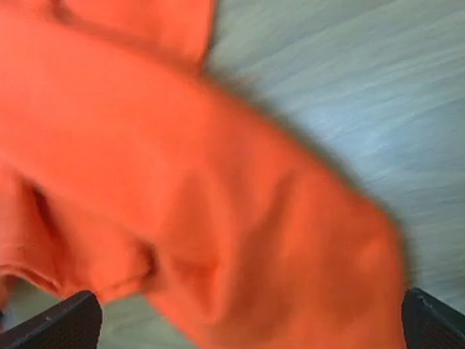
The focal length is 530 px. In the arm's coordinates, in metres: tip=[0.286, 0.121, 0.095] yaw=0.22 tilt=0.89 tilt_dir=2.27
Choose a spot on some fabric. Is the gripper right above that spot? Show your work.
Fabric: pixel (23, 47)
Where the gripper would land: (340, 264)
Error right in the picture ≈ -0.152 m
Error up in the picture ≈ 0.099 m
Picture right, in the arm's axes = (cos(yaw), sin(yaw)) = (cos(0.22), sin(0.22)) = (0.976, 0.218)
Picture up, in the arm's axes = (-sin(yaw), cos(yaw)) = (-0.218, 0.976)
Move = error right × picture right + error up × picture up = -0.152 × (0.976, 0.218) + 0.099 × (-0.218, 0.976) = (-0.170, 0.063) m
Goal = tip + move = (0.286, 0.121) + (-0.170, 0.063) = (0.116, 0.184) m
Distance to move = √((-0.170)² + 0.063²) = 0.181 m
Lined up (within 0.02 m)? 0.181 ≥ 0.02, so no
